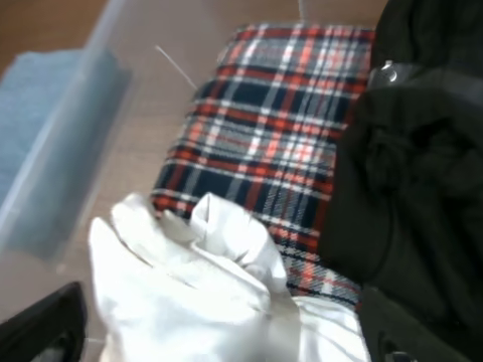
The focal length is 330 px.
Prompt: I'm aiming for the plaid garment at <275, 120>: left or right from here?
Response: Right.

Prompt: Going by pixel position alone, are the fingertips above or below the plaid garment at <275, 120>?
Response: Below.

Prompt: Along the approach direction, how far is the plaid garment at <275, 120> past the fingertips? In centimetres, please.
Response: Around 14.2cm.

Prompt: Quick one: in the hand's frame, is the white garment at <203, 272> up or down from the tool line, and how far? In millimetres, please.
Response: 35mm down.

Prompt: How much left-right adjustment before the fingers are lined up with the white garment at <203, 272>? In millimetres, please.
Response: 13mm left.

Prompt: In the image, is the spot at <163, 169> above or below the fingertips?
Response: Above.

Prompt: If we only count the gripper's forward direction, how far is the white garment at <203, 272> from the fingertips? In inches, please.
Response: Around 2.1in.

